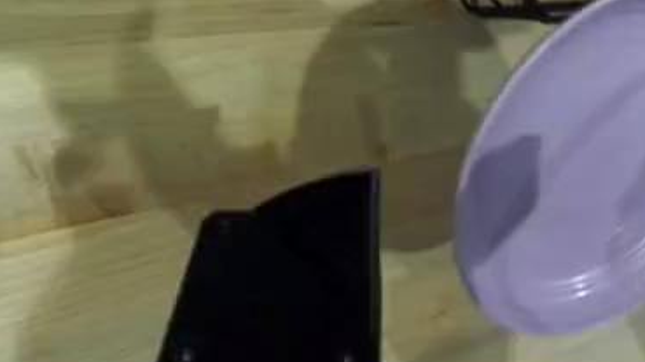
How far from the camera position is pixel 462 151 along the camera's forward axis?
0.46 meters

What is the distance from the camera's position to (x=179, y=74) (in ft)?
1.19

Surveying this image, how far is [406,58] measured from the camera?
1.413 feet

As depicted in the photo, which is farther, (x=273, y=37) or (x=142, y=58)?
(x=273, y=37)

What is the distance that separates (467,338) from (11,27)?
36.4 cm

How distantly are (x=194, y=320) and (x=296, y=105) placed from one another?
0.907ft

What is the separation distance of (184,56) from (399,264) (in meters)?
0.20

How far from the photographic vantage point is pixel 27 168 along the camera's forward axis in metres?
0.33

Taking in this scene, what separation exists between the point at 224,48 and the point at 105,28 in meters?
0.06

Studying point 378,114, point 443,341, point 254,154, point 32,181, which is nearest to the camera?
point 32,181

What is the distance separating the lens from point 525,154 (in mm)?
249

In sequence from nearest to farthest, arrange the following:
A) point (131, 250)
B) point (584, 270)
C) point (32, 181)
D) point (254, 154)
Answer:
point (584, 270) → point (32, 181) → point (131, 250) → point (254, 154)

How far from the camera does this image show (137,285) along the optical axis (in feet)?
1.20

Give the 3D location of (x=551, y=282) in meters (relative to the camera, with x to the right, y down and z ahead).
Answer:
(0.107, 0.047, 0.291)

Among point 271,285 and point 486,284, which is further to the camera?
point 486,284

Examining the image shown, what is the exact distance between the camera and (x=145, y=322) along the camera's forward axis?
0.37 meters

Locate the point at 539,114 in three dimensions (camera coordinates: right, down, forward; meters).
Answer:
(0.085, -0.026, 0.242)

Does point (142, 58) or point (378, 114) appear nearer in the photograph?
point (142, 58)

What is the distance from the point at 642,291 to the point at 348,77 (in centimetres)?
21.4

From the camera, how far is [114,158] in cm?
35.2

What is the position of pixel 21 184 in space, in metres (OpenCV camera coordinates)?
(-0.149, 0.001, 0.333)

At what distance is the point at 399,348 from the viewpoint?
1.486ft

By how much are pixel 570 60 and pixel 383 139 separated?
202 mm
